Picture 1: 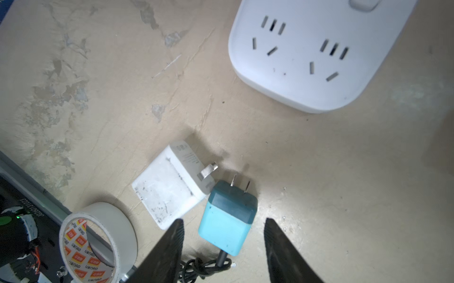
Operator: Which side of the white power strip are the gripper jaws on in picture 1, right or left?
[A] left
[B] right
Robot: A
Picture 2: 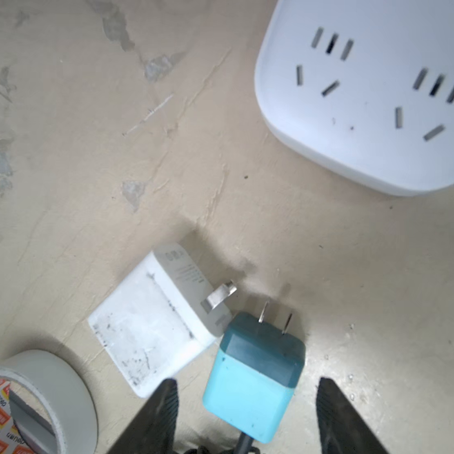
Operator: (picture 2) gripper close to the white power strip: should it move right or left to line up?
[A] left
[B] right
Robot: B
